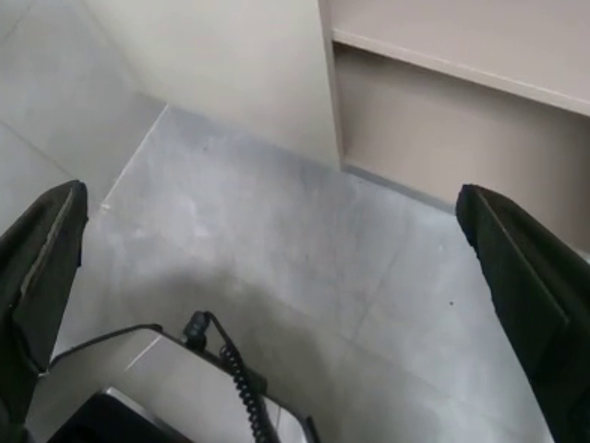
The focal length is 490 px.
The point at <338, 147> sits 75.1 centimeters from the camera.
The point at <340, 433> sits 78.7 centimeters from the camera.
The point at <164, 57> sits 74.4 centimeters from the camera.
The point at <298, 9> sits 49.2 centimeters from the camera.
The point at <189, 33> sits 63.7 centimeters from the camera.
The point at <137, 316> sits 89.2 centimeters from the camera.
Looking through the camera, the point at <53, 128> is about 78.6 centimeters away.
